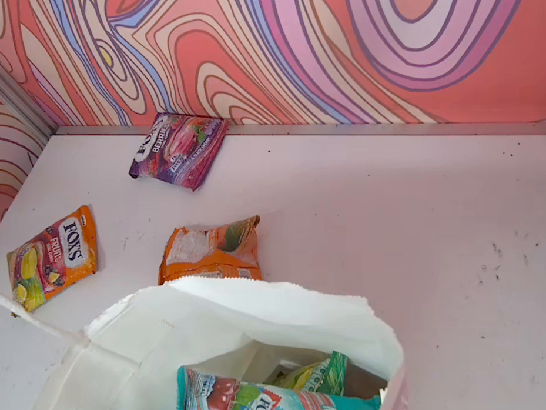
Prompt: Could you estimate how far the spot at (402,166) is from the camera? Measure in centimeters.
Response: Somewhere near 53.9 cm.

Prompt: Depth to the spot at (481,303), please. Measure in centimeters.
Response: 42.2 cm from the camera.

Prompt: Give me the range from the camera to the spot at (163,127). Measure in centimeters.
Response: The camera is 67.2 cm from the spot at (163,127).

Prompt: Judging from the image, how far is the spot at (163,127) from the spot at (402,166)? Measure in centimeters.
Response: The distance is about 39.1 cm.

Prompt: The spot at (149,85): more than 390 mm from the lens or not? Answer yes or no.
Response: Yes

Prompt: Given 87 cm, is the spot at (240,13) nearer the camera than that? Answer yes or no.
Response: Yes

